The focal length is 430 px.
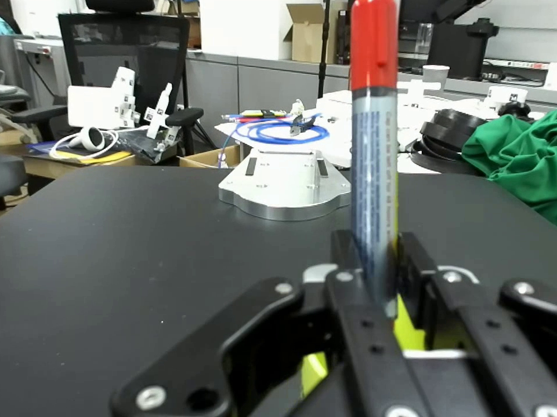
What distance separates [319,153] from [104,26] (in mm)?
1515

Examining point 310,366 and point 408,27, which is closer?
point 310,366

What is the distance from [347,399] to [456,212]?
0.545 meters

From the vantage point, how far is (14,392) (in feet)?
0.932

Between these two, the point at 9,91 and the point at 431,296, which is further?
the point at 9,91

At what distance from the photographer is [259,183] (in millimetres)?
606

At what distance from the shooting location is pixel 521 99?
1.168 metres

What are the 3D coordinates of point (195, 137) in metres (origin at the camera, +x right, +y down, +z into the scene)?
(-0.544, -0.467, 2.831)

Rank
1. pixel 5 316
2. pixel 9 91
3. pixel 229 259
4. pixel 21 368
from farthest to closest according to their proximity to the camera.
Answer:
pixel 9 91 > pixel 229 259 > pixel 5 316 > pixel 21 368

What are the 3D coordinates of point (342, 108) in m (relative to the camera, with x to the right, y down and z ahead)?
(0.191, -0.301, 1.271)

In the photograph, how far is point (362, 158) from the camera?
155mm

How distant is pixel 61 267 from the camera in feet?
1.403

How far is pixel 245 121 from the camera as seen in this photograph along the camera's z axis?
46.00 inches

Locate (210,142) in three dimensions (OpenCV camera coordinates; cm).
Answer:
(-47.9, -47.0, 303.8)

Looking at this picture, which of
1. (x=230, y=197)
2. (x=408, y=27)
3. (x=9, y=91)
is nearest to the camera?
(x=230, y=197)

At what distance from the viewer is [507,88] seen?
1.223 metres

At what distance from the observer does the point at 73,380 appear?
294mm

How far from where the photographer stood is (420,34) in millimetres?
2136

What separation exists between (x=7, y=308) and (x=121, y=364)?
5.16 inches

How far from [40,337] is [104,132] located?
4.624ft

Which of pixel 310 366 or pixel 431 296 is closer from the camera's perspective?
pixel 431 296

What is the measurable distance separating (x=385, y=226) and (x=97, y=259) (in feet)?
1.205

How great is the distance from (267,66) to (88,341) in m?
2.573
